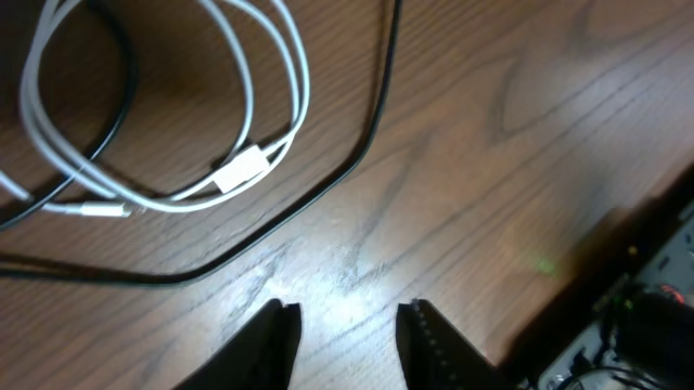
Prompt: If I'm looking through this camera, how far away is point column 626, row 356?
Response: ~28.0 cm.

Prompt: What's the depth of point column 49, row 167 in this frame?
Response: ~15.3 cm.

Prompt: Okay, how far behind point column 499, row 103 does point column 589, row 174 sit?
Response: ~4.8 cm.

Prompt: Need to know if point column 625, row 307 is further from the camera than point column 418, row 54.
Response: Yep.

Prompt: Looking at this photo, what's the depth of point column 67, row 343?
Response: ~16.8 cm.

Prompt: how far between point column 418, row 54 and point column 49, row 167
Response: ~19.4 cm.

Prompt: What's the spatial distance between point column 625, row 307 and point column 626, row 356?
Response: ~4.0 cm.

